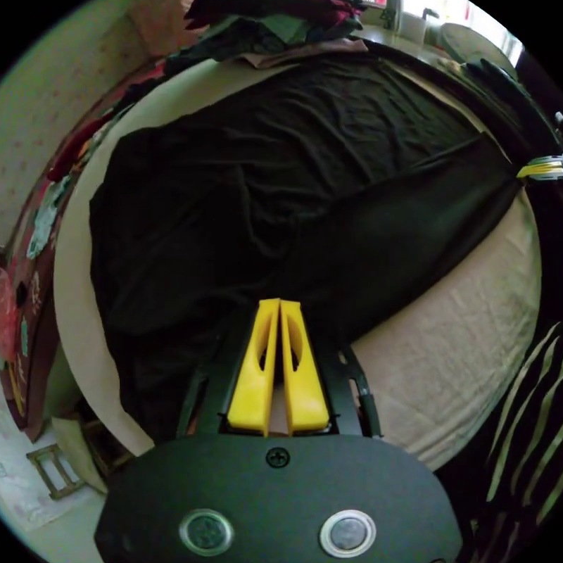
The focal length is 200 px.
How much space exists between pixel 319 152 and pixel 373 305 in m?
0.20

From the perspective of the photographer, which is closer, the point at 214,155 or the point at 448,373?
the point at 448,373

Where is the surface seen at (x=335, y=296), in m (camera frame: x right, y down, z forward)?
(0.053, 0.014, 0.188)

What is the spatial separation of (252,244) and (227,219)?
0.158 feet

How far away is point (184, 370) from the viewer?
188 millimetres

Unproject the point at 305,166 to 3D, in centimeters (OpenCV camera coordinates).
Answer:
(3.1, -14.7, 23.0)

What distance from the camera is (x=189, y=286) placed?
21.0cm

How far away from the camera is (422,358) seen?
0.17 meters

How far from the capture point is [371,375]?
17.5 centimetres

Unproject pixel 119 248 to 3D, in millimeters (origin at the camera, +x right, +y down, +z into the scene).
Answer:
(-240, -55, 236)

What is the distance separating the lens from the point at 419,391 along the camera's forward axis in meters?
0.16

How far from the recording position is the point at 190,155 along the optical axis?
10.20 inches

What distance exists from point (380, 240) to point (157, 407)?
32.8 cm

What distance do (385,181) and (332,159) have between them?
0.07 meters

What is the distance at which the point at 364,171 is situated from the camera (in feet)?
0.71

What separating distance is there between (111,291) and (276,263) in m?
0.25

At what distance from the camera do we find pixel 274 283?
0.20 meters

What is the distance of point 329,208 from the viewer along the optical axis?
209 mm

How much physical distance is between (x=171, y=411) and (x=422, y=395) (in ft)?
0.97

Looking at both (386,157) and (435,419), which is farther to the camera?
(386,157)
